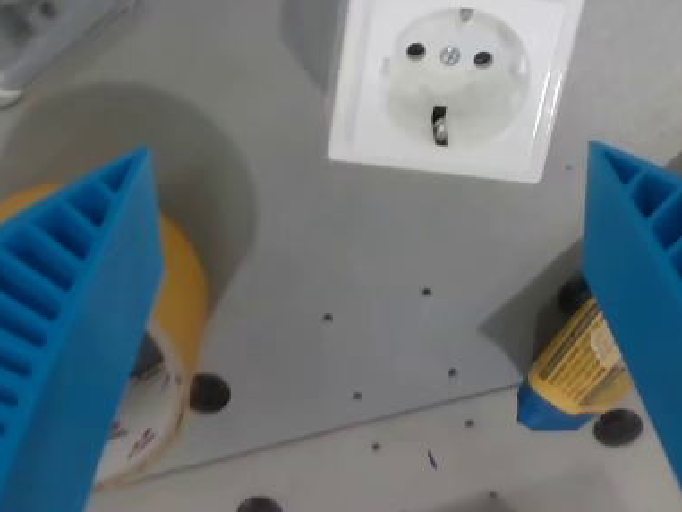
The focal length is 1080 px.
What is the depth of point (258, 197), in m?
0.359
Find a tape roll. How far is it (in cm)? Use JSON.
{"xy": [156, 398], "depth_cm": 36.2}
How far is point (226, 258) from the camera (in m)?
0.369
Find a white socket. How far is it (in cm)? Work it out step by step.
Position in the image: (462, 4)
Endpoints: (340, 30), (568, 60)
Size in the image = sqrt((568 - 340)**2 + (60 - 30)**2) = 230 px
Physical size ~ 6.2 cm
Depth = focal length * physical size / size in the image = 1080 * 6.2 / 230 = 29.1 cm
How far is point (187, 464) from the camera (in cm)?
41.0
